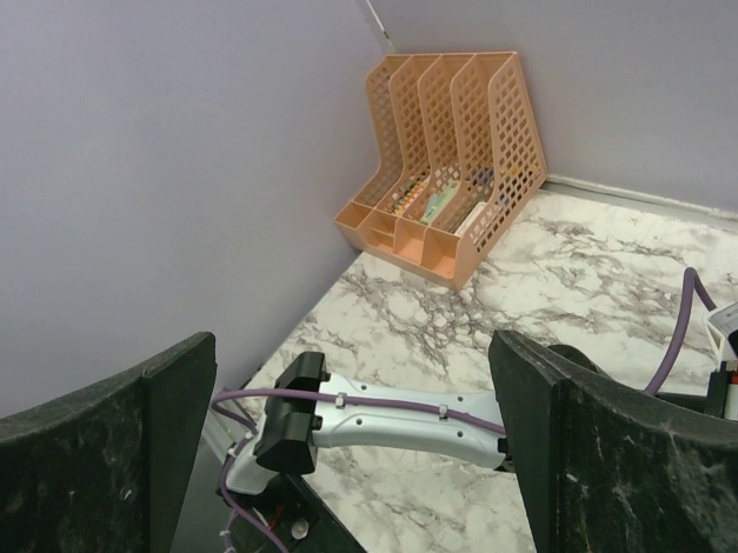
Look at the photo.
is the orange file organizer located at (449, 160) closer than 2000 millimeters to the camera
Return a boolean. true
Given the surface at (367, 251) and the surface at (578, 300), return the one closer to the camera. the surface at (578, 300)
What distance is the surface at (565, 398) from the camera at? 93 millimeters
Which is nearer to us in this shot, the surface at (417, 133) or the surface at (658, 434)? the surface at (658, 434)
quick q: the surface at (316, 121) under 670 millimeters from the cam? Return a boolean. false
